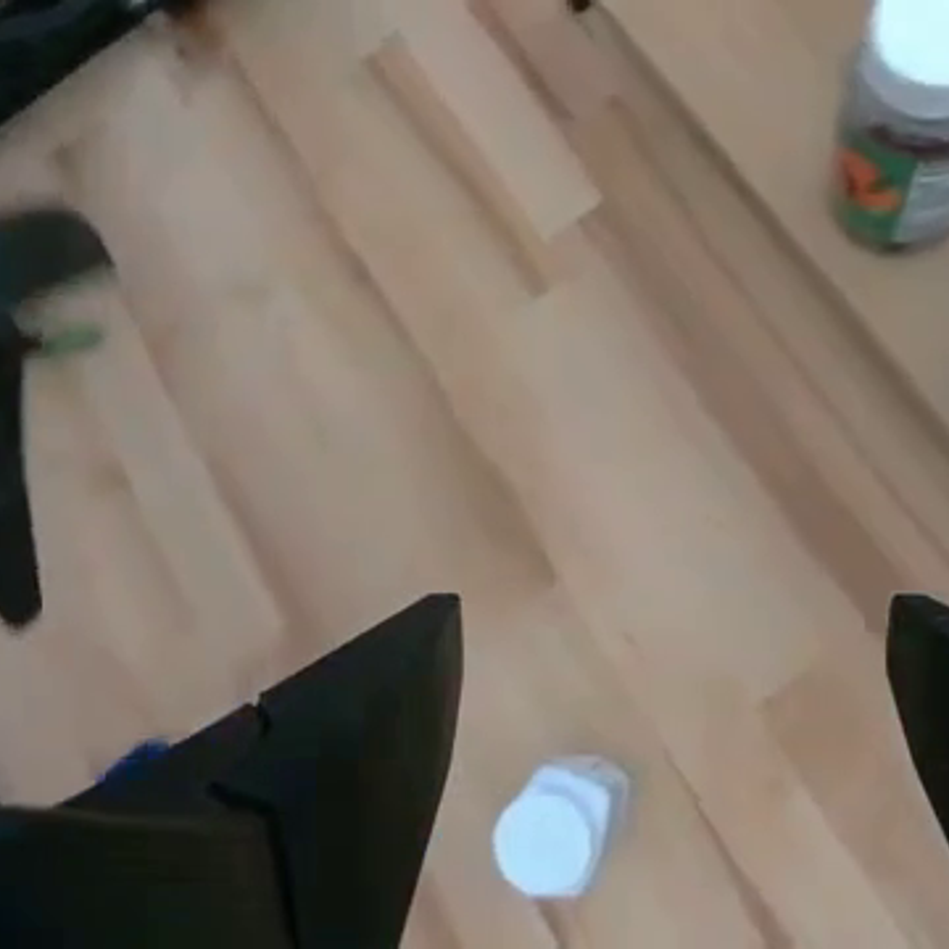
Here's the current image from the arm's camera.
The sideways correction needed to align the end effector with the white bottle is 1.2 inches to the left.
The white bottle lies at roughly 13.1 inches from the camera.
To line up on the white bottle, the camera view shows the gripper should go down.
